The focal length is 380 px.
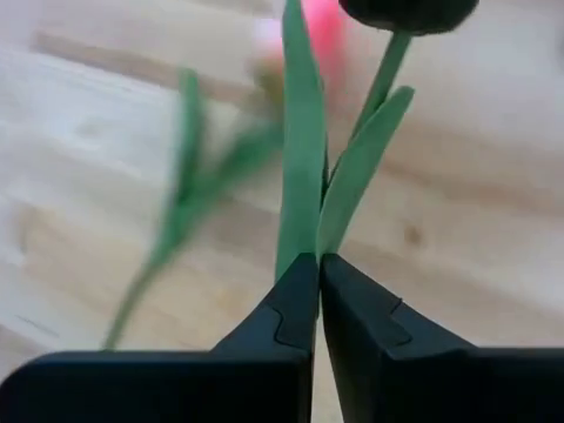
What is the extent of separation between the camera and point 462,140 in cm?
15.6

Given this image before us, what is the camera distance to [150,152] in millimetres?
202

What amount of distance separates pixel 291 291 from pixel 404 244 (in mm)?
104

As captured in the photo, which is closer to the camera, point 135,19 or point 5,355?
point 135,19

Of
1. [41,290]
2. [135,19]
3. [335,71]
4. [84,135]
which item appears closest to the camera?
[335,71]

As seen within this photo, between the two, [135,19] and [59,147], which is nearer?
[135,19]

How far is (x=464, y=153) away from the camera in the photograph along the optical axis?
15.7cm

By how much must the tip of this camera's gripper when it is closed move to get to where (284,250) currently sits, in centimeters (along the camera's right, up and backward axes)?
(-1.2, 0.6, -0.2)

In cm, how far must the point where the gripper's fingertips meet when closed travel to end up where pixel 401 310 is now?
3.8

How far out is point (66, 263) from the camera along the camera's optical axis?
23.2 centimetres

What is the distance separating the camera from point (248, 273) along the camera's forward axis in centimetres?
19.5

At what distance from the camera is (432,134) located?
6.28 inches

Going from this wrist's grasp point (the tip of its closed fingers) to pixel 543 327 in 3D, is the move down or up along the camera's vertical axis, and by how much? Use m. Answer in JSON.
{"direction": "down", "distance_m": 0.031}

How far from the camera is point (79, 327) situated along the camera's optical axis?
0.236 metres

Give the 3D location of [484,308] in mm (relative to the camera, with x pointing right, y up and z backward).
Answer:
(88, -42, -163)

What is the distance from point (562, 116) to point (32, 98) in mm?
266

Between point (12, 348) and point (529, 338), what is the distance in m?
0.304

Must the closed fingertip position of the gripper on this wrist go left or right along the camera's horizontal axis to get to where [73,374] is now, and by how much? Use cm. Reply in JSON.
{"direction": "left", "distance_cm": 3.1}

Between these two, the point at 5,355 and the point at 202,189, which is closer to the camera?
the point at 202,189

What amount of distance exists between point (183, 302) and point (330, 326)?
0.454 ft

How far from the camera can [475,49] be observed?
0.492 feet

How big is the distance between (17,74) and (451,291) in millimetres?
262

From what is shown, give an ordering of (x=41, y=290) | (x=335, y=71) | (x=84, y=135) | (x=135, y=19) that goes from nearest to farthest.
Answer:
(x=335, y=71), (x=135, y=19), (x=84, y=135), (x=41, y=290)

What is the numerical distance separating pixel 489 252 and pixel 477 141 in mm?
47

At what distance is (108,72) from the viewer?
0.203 m

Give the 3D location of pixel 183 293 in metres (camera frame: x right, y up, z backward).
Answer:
(-0.053, -0.044, -0.209)

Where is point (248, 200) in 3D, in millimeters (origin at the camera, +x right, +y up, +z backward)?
(-16, 6, -190)
